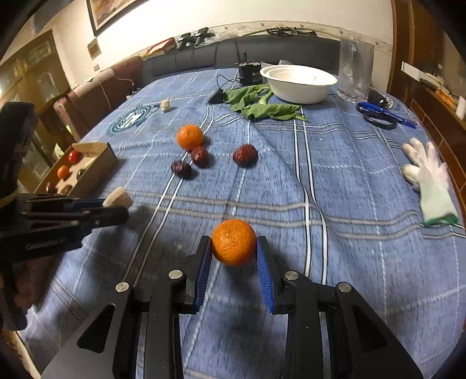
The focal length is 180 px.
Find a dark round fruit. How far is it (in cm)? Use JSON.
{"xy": [246, 155], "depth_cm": 18.9}
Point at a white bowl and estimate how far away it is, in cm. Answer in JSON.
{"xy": [301, 84], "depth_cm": 22.8}
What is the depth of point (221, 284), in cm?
12.3
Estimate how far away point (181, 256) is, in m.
0.142
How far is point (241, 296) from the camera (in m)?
0.116
